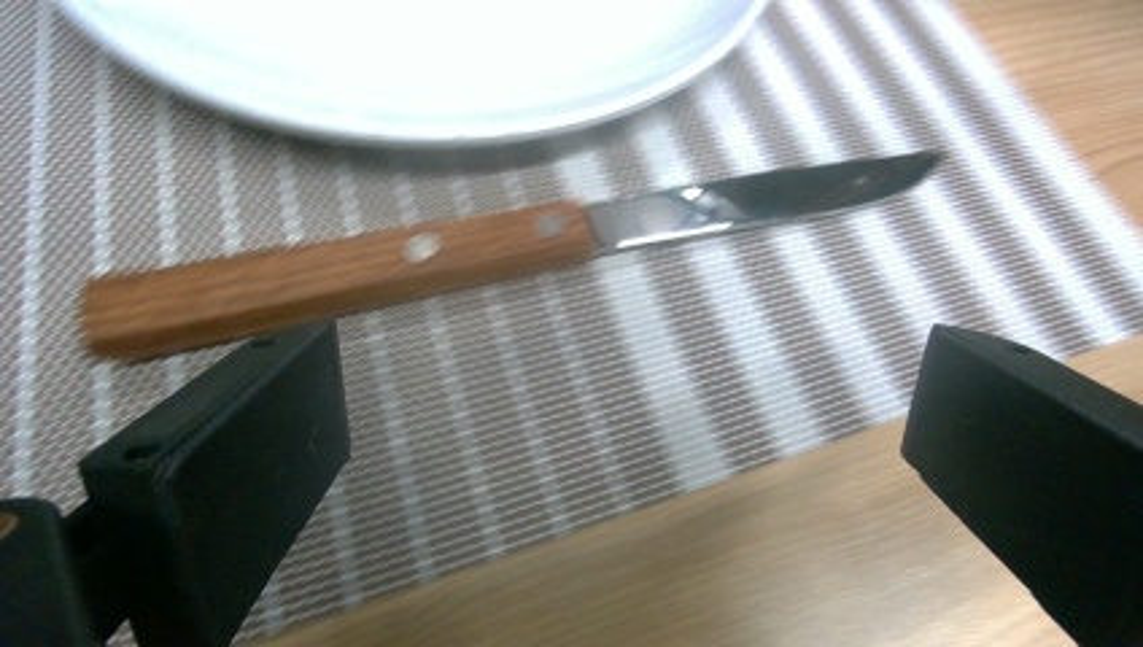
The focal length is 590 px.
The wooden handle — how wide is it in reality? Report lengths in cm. 1.4 cm
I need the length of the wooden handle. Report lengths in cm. 9.5 cm
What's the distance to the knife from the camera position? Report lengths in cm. 10.4 cm
